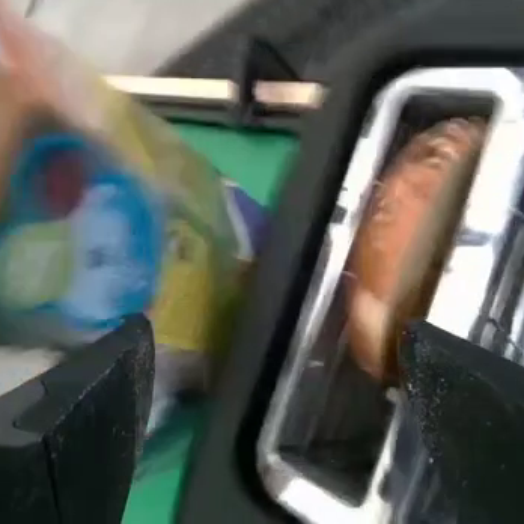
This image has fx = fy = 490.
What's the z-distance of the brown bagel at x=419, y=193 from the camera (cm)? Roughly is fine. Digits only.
15
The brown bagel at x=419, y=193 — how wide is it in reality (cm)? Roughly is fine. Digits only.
3
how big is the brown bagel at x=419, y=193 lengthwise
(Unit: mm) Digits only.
85
